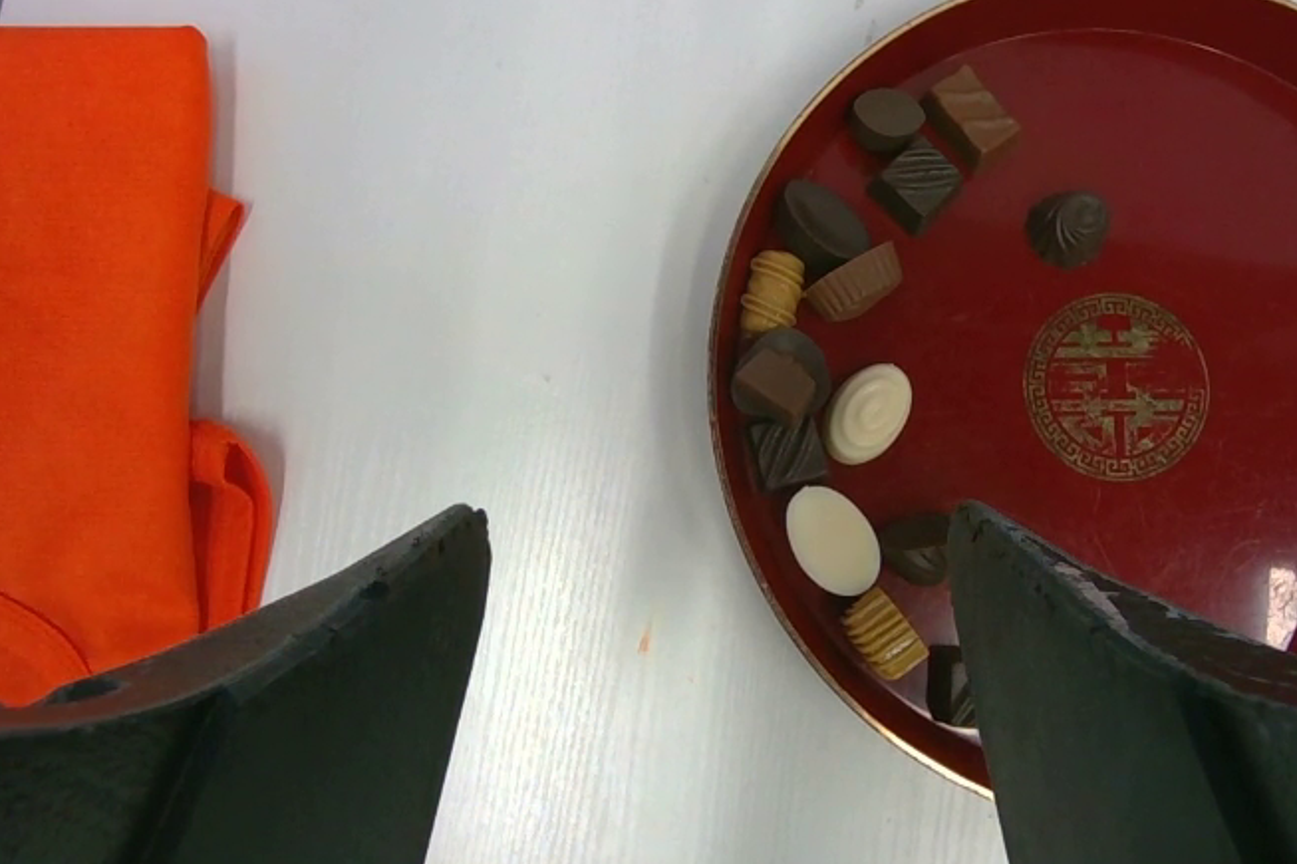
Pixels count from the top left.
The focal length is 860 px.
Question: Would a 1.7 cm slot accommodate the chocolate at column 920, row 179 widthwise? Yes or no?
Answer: no

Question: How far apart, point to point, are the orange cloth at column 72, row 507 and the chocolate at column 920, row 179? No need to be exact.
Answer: 32 cm

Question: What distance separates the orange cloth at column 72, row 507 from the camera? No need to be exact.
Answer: 29 cm

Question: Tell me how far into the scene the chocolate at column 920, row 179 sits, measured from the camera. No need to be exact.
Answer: 31 cm

